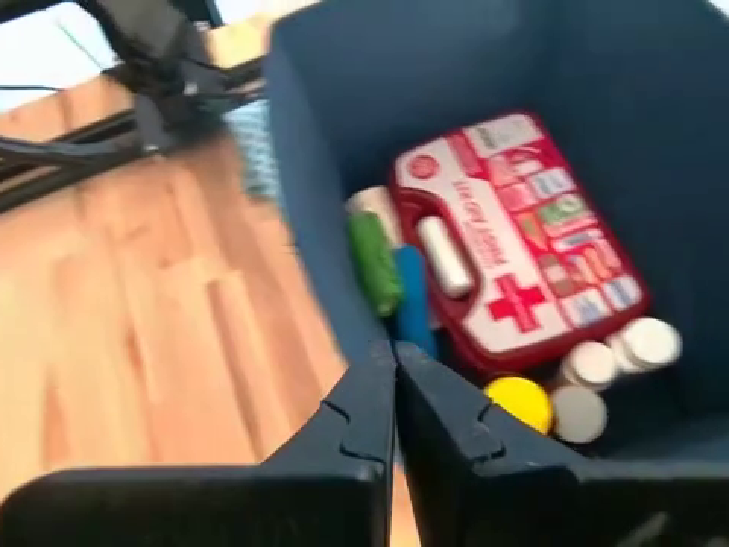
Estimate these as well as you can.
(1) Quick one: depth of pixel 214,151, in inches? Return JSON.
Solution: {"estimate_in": 26.1}
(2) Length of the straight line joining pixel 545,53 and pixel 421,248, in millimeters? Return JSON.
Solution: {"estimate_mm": 216}
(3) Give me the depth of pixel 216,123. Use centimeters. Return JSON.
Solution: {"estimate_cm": 67.7}
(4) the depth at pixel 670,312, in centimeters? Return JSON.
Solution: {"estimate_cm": 42.2}
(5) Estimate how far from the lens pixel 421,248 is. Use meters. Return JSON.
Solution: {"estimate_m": 0.477}
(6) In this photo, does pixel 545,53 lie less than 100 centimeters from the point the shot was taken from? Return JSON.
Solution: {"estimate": true}
